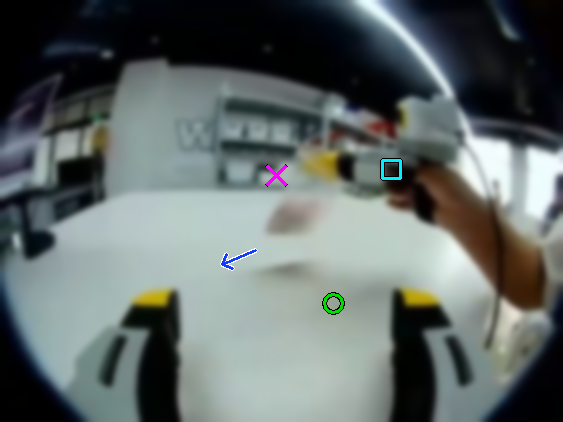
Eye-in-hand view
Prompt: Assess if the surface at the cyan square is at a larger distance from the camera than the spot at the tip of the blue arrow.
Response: nope

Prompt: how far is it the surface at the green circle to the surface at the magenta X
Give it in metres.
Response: 2.493 m

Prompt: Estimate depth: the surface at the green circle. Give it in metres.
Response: 0.171 m

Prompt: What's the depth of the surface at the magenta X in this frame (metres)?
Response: 2.589 m

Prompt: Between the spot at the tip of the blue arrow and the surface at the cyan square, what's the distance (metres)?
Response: 0.235 m

